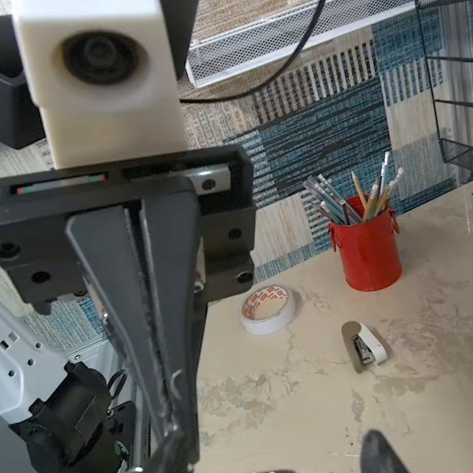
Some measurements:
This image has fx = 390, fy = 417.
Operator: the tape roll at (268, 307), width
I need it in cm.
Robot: Approximately 9.0 centimeters.
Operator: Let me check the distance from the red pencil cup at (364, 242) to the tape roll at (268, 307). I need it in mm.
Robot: Approximately 181 millimeters.
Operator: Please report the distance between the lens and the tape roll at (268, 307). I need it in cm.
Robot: Approximately 62.4 centimeters.
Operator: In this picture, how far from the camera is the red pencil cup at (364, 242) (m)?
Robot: Approximately 0.570 meters.
